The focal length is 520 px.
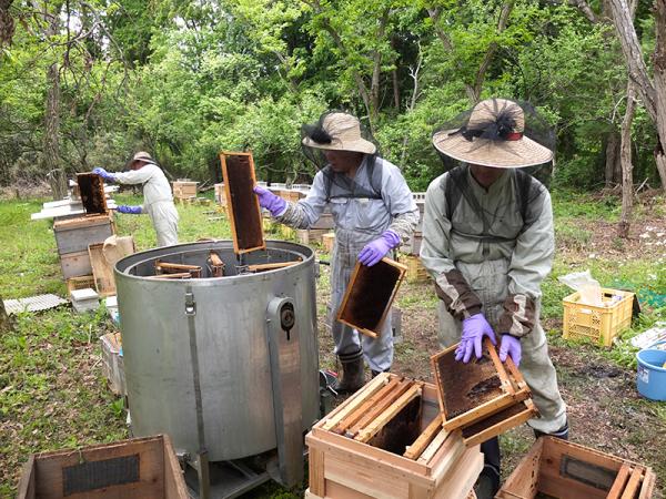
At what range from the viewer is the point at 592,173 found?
1619cm

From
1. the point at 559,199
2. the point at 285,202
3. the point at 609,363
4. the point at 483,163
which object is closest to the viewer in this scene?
the point at 483,163

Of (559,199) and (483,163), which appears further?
(559,199)

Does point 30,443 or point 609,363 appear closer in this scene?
point 30,443

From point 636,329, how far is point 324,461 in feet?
13.4

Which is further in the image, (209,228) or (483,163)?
(209,228)

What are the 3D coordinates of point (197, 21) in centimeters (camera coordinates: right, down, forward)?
(-523, -878, 2000)

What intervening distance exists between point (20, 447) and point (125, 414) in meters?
0.66

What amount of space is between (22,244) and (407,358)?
8.65 m

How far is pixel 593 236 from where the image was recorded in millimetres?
9492

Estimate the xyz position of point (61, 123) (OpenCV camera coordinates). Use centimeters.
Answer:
(-812, -377, 1555)

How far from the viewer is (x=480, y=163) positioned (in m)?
2.16

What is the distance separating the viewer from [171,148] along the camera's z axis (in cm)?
1989

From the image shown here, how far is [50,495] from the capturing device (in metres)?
2.02

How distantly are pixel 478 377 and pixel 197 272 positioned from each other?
1.83m

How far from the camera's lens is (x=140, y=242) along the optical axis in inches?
400

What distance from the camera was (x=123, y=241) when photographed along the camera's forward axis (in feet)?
20.5

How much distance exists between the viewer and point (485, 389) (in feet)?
6.61

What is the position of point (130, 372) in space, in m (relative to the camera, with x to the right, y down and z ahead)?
(-1.05, 0.64, 2.69)

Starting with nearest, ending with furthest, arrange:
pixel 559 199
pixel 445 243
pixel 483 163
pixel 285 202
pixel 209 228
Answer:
pixel 483 163 → pixel 445 243 → pixel 285 202 → pixel 209 228 → pixel 559 199

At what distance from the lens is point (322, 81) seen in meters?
17.9

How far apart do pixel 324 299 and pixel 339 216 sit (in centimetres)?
293

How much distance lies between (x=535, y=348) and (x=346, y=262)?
54.7 inches
